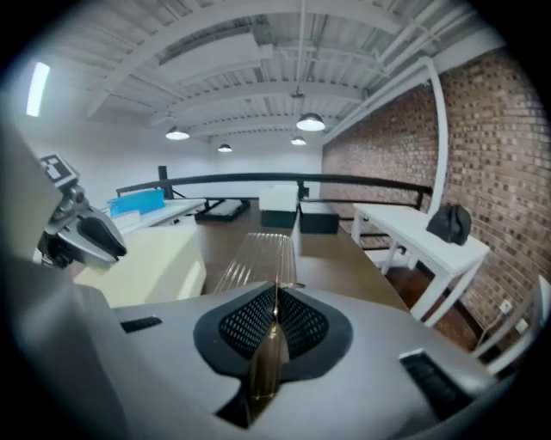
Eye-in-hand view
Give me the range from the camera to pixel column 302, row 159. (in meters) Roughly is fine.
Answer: about 5.28 meters
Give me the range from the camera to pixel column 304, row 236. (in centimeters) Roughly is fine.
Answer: about 48 centimeters
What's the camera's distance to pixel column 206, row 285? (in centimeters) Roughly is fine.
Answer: about 25 centimeters
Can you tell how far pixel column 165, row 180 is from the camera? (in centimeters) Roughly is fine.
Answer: about 118 centimeters
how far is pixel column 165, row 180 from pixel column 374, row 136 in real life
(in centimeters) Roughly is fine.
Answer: about 358 centimeters
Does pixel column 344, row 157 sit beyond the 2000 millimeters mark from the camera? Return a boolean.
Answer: true
